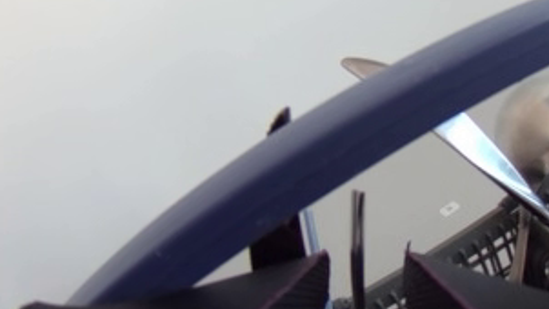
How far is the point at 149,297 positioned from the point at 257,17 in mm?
544

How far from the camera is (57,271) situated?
62.4cm

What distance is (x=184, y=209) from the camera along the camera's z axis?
0.225 ft

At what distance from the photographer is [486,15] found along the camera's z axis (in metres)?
0.602

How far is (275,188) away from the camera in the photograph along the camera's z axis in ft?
0.210

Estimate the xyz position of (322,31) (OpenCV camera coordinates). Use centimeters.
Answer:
(6.6, -17.9, 58.2)

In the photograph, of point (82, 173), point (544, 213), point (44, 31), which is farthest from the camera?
point (82, 173)

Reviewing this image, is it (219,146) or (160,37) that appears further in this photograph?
(219,146)

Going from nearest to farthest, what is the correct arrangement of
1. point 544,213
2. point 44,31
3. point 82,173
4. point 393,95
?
point 393,95, point 544,213, point 44,31, point 82,173

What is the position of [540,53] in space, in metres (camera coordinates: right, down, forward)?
(0.046, -0.018, 0.059)

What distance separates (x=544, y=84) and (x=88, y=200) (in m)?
0.618

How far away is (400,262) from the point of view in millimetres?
338

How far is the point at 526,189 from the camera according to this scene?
0.491 ft

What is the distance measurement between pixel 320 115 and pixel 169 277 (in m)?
0.037

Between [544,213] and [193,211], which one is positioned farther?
[544,213]

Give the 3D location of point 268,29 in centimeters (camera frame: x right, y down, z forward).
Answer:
(-1.3, -17.7, 57.3)

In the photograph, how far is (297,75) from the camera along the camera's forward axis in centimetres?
59.5

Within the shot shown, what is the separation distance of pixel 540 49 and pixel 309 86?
0.550 metres

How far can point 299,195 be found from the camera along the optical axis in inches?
2.54

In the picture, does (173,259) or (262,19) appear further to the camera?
(262,19)

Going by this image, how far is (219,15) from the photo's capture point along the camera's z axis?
1.830 ft

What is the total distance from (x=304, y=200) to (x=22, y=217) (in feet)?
2.244
